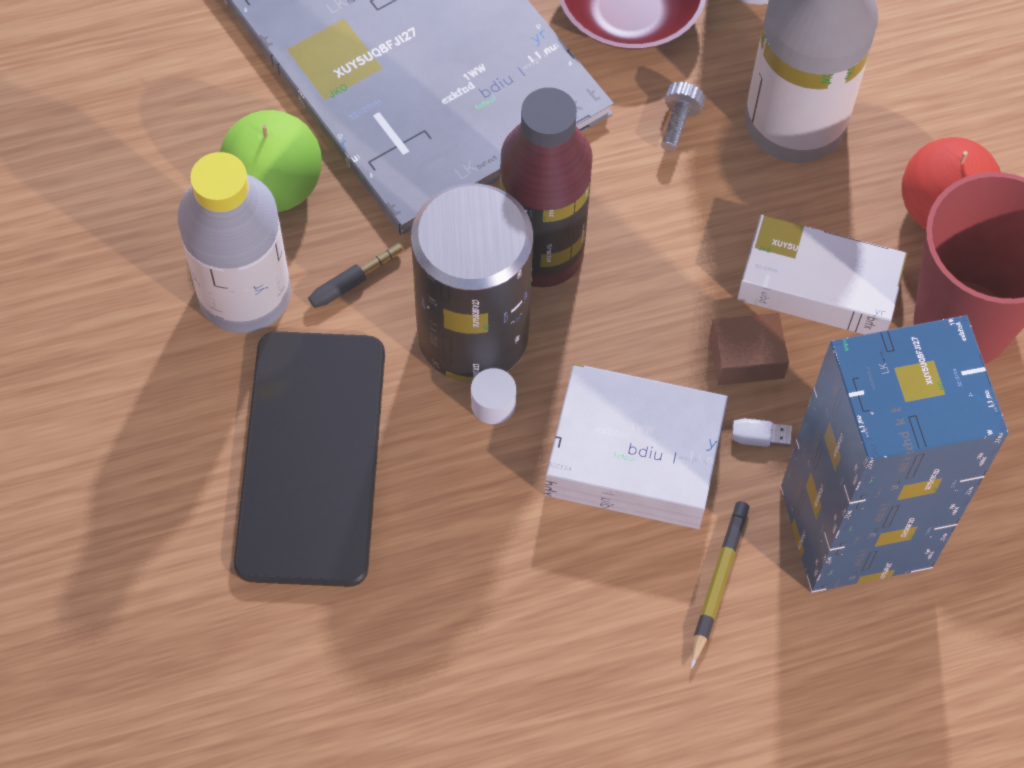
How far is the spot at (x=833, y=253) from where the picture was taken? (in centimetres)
roughly 119.7 centimeters

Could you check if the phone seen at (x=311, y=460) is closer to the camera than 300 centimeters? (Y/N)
Y

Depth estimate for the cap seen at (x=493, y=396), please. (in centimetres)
roughly 115.8 centimeters

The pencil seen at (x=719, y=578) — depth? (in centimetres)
roughly 112.5 centimeters

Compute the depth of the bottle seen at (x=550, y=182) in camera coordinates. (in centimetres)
roughly 111.2 centimeters

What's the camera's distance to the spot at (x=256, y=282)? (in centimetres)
roughly 114.9 centimeters

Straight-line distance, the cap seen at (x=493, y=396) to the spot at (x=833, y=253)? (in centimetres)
roughly 22.2 centimeters

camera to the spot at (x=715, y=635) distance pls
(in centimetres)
roughly 111.9 centimeters

